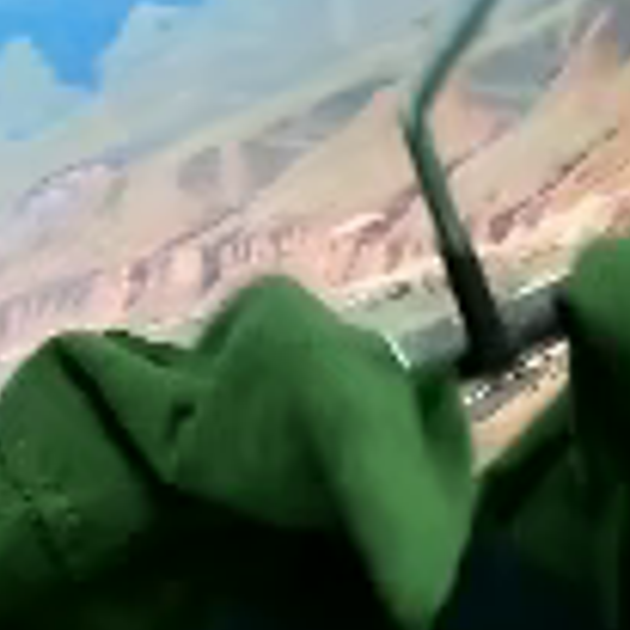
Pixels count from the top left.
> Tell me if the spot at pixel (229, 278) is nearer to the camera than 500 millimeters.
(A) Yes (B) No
(B) No
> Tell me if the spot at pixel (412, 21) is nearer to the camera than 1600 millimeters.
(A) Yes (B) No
(A) Yes
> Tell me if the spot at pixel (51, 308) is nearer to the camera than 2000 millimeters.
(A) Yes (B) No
(A) Yes
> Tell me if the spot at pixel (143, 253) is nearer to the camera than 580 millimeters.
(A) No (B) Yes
(A) No
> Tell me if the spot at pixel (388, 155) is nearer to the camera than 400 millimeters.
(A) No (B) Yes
(A) No
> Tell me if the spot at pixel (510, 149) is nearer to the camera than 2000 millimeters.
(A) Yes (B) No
(A) Yes
